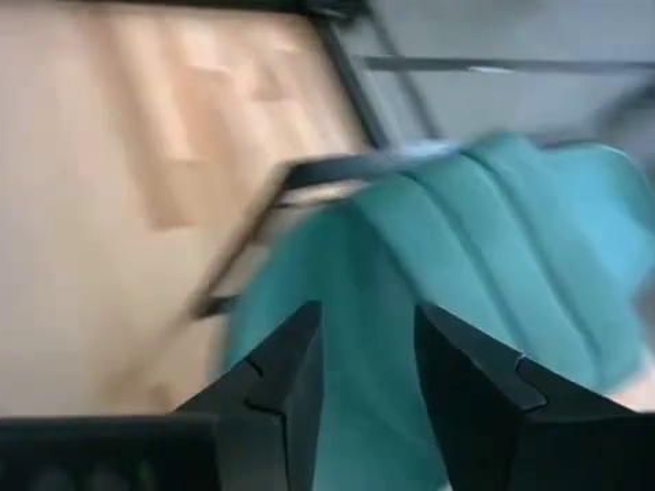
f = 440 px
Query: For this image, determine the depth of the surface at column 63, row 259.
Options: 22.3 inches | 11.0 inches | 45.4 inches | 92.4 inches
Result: 11.0 inches
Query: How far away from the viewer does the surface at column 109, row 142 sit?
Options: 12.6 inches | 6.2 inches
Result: 12.6 inches
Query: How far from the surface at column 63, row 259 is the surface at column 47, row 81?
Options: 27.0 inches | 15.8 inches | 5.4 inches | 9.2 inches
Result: 5.4 inches
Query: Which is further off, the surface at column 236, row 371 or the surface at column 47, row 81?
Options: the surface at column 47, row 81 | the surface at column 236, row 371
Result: the surface at column 47, row 81
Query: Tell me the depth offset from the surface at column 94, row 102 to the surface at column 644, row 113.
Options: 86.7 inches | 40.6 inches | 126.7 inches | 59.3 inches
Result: 86.7 inches
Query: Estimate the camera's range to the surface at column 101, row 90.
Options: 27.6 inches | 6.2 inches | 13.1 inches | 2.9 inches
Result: 13.1 inches
